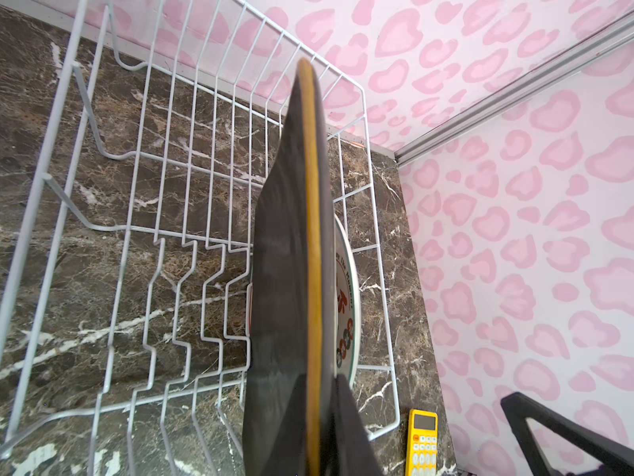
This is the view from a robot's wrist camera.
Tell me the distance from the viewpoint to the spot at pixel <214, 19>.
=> Looks like 33.4 cm.
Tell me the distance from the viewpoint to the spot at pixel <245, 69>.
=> Roughly 40.8 cm from the viewpoint.
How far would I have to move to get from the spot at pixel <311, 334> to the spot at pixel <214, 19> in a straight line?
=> About 40.6 cm apart.
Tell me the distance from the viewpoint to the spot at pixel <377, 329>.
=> Roughly 49.2 cm.
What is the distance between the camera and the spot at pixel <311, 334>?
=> It's about 6.7 cm away.
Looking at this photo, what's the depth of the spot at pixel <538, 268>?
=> About 52.6 cm.
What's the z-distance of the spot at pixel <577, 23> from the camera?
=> Roughly 42.5 cm from the viewpoint.
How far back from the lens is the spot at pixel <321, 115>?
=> Maybe 7.7 cm.
